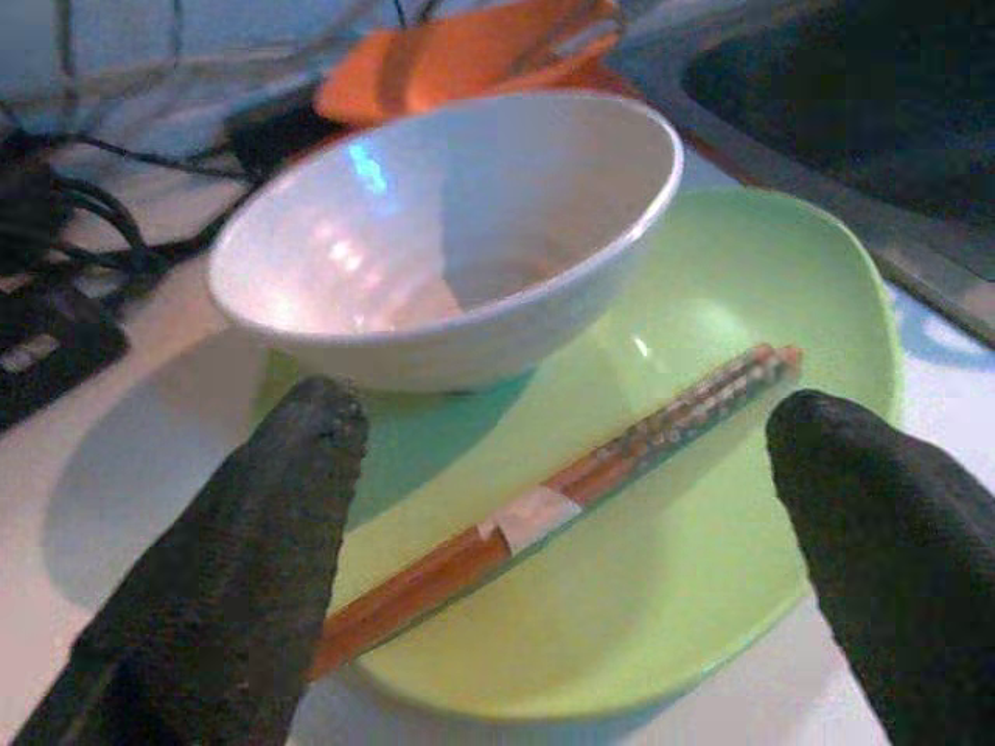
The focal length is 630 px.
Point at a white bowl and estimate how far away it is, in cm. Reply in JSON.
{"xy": [432, 252], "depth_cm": 25.8}
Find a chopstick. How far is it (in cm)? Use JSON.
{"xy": [468, 558], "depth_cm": 15.7}
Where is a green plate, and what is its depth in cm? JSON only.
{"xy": [661, 583], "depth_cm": 15.8}
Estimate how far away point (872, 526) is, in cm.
7.4
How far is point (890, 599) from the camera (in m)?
0.07
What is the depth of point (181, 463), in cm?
24.2
